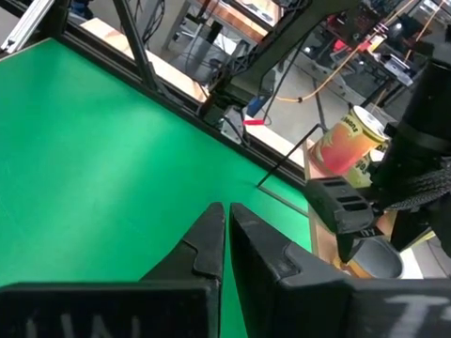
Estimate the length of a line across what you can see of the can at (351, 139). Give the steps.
Actual size ≈ 10.8 cm
Edges: (319, 170), (374, 118)
Size in pixels = √((374 − 319)² + (170 − 118)²) = 76 px
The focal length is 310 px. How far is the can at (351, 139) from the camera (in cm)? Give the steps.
Distance from the camera = focal length × actual size / size in pixels = 310 × 10.8 / 76 = 44.1 cm
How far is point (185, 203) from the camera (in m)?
0.50
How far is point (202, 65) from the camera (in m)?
2.76
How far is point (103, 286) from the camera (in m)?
0.04
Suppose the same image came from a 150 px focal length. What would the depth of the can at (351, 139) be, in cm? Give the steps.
Distance from the camera = focal length × actual size / size in pixels = 150 × 10.8 / 76 = 21.3 cm
